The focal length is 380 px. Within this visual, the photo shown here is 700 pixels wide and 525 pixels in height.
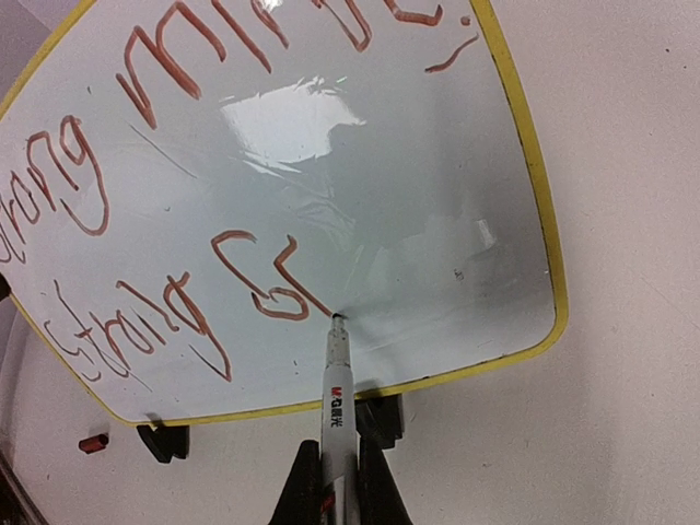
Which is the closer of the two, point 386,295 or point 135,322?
point 386,295

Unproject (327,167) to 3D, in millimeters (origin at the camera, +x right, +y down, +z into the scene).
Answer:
(-5, -31, 120)

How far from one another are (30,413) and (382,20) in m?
0.575

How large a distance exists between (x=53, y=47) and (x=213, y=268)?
117mm

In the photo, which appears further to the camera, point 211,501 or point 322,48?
point 211,501

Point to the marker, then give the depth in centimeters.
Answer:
(337, 383), 11.9 centimeters

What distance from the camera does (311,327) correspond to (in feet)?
0.507

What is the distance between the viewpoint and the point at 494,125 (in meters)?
0.104

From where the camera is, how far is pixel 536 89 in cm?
22.3

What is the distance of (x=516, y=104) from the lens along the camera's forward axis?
98 millimetres

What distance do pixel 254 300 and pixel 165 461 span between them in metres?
0.153

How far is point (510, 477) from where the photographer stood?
0.479 ft

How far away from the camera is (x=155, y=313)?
0.544 feet

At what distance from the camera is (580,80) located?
0.209m

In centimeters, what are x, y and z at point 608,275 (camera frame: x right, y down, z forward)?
(13.7, 0.6, 16.1)

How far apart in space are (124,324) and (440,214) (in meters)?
0.163

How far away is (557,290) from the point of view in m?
0.130
